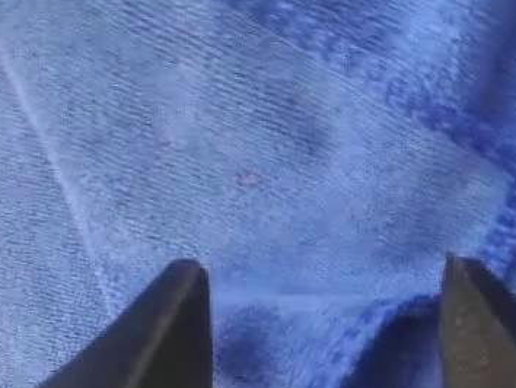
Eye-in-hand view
Looking down the gripper's axis, the fingertips are behind the blue towel at (298, 45) by 2.6 centimetres.
According to the wrist camera, the blue towel at (298, 45) sits relative to the claw's center line at 3.8 centimetres up.
Measured left/right from the fingertips, the blue towel at (298, 45) sits 0.4 centimetres left.
